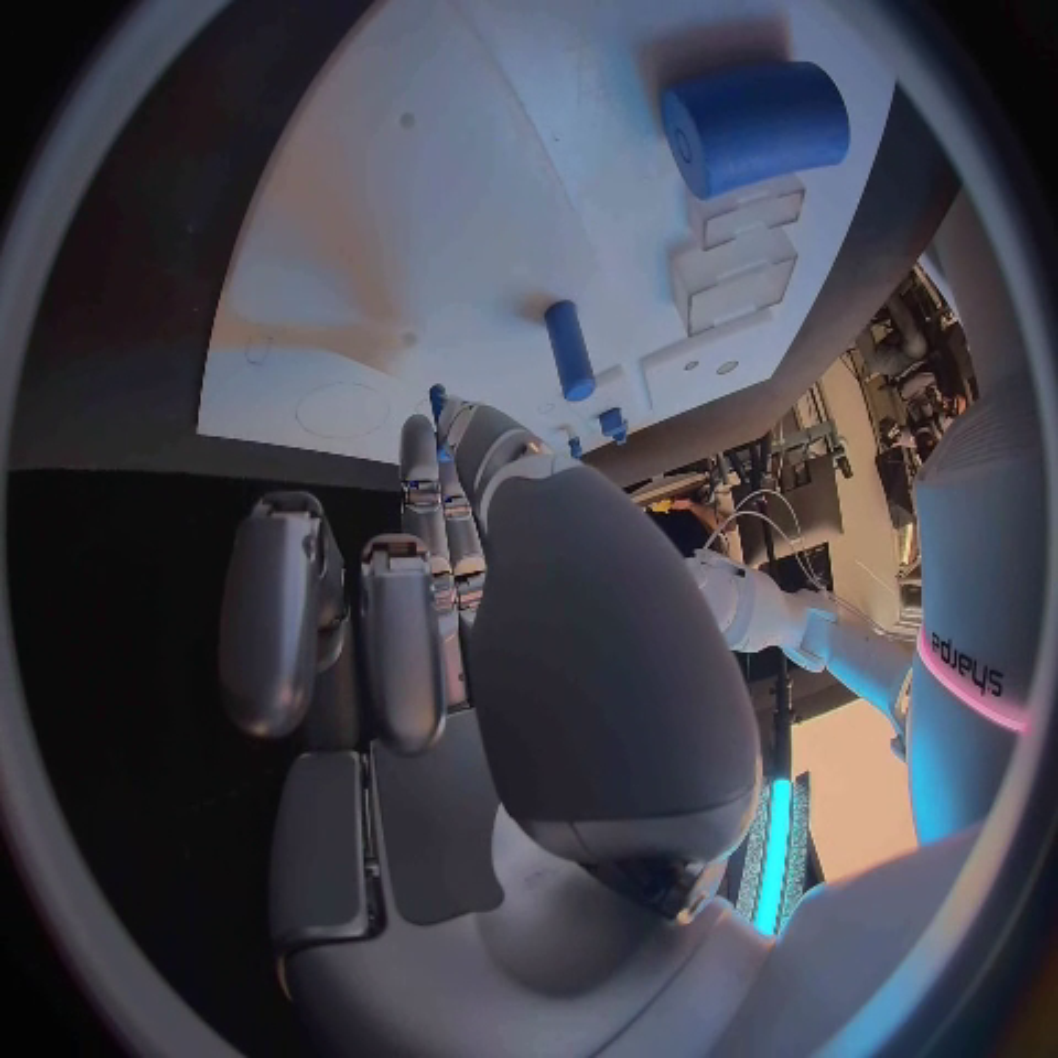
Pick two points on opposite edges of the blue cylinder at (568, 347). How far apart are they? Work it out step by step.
True size: about 4.3 cm
Edge pixels: (557, 302), (582, 400)
Size in pixels = sqrt((582 - 557)^2 + (400 - 302)^2) = 101 px
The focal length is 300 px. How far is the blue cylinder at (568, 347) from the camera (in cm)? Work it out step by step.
Depth = focal length * true size / size in pixels = 300 * 4.3 / 101 = 12.8 cm
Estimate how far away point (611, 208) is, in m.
0.090
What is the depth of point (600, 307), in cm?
14.6
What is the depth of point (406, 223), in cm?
8.0
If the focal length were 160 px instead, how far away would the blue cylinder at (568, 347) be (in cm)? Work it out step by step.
Depth = focal length * true size / size in pixels = 160 * 4.3 / 101 = 6.8 cm
